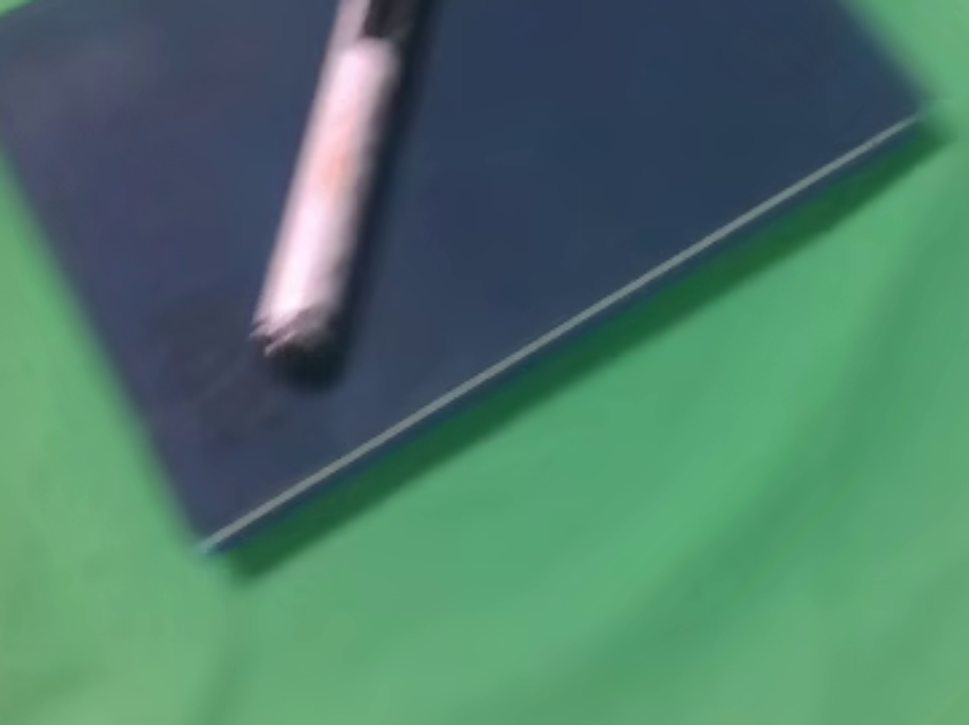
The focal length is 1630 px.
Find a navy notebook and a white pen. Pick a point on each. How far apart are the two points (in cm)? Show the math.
Navy notebook: at (645, 79), depth ≈ 42.7 cm
White pen: at (304, 294), depth ≈ 38.7 cm
Offset in the image plane ≈ 10.0 cm
Depth offset = 42.7 − 38.7 = 4.0 cm
Distance = √(offset in the image plane² + depth offset²) = √(10.0² + 4.0²) = 10.8 cm
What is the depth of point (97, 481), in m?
0.399
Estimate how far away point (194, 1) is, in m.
0.439
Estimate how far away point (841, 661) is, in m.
0.380
